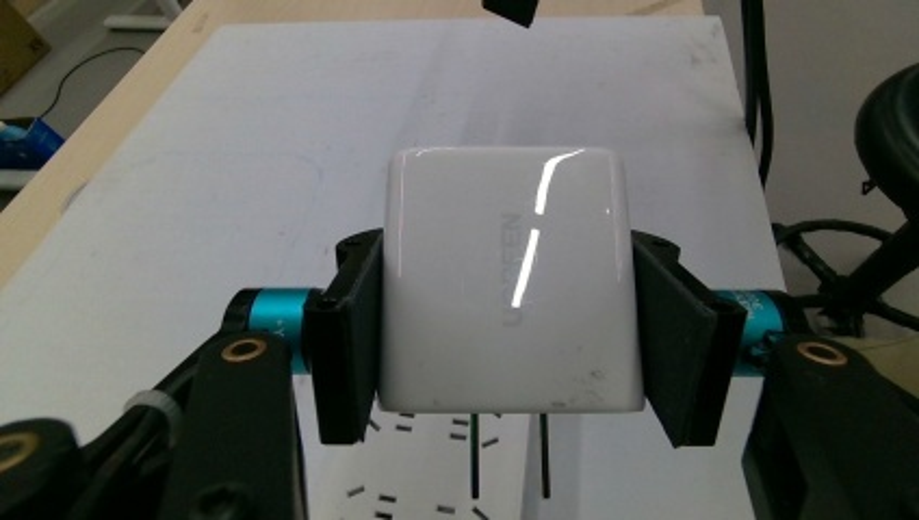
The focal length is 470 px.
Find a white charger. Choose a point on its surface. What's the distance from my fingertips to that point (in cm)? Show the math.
Where the fingertips would meet: pixel (499, 291), depth ≈ 11.4 cm
White charger: pixel (510, 284), depth ≈ 7.5 cm
Ahead = object depth − fingertip depth = 7.5 − 11.4 = -3.9 cm
Right of the fingertips ≈ -0.1 cm
Down from the fingertips ≈ -0.3 cm
Distance = √(ahead² + right² + down²) = √((-3.9)² + (-0.1)² + (-0.3)²) = 3.9 cm
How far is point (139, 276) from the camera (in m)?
0.319
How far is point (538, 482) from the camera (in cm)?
21.9
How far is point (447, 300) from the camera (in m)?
0.075
